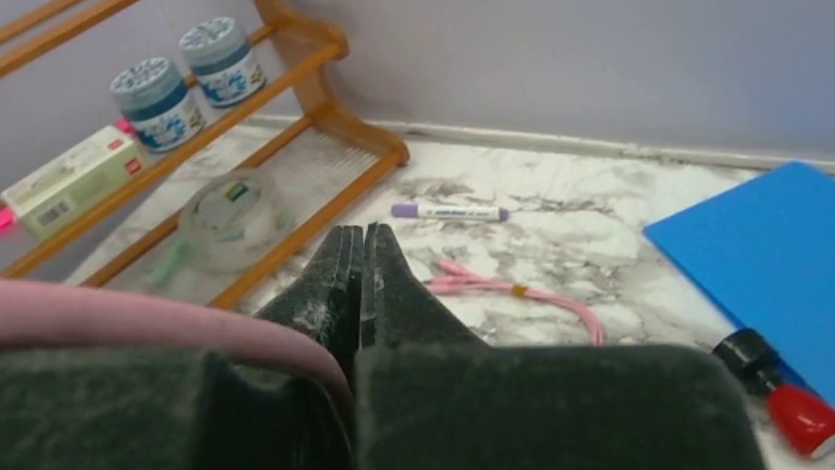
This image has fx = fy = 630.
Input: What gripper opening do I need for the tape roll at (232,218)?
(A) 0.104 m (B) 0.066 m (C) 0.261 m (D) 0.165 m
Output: (A) 0.104 m
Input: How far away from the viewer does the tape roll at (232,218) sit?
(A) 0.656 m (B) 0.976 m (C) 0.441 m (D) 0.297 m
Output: (A) 0.656 m
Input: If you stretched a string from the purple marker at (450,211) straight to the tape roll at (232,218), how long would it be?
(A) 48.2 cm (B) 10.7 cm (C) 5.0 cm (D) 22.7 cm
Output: (D) 22.7 cm
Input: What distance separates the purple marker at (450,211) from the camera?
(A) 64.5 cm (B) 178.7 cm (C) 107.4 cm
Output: (A) 64.5 cm
